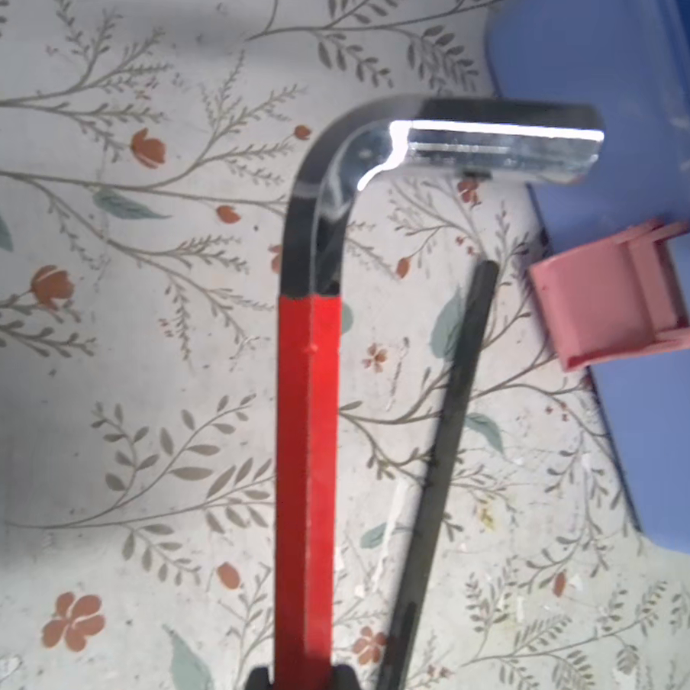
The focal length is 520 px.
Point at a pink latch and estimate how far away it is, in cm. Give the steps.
Position in the image: (615, 314)
Edges: (604, 238), (644, 354)
Size in the image = √((644 − 604)² + (354 − 238)²) = 123 px
Real size ≈ 4.7 cm
Depth = focal length × real size ÷ size in the image = 520 × 4.7 ÷ 123 = 19.9 cm
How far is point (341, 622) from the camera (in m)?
0.190
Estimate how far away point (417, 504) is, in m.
0.206
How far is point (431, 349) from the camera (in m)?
0.213
